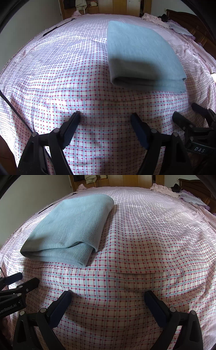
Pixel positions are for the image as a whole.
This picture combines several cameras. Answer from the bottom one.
Operator: what depth is the sheet at (150, 241) at
(in cm)
Robot: approx. 12.2 cm
Operator: Range to the surface at (172, 232)? (in cm)
Robot: approx. 13.0 cm
Operator: Depth estimate for the pants at (70, 227), please. (in cm)
Robot: approx. 12.8 cm
Operator: the depth at the surface at (101, 276)? (in cm)
Robot: approx. 10.0 cm
Operator: When you look at this photo, can you tell me which of the two, the surface at (110, 207) or the surface at (177, 292), is positioned farther away from the camera that took it?
Robot: the surface at (110, 207)
Operator: does the surface at (130, 229) sit further than 20 cm away from the lens
True or false?
Robot: false
Operator: Roughly how far is the pants at (70, 227) from the surface at (177, 292) in the actual scene? (in cm)
Robot: approx. 18.5 cm
Operator: Tell me the distance from the camera to the surface at (165, 255). (in cm)
Robot: approx. 10.7 cm
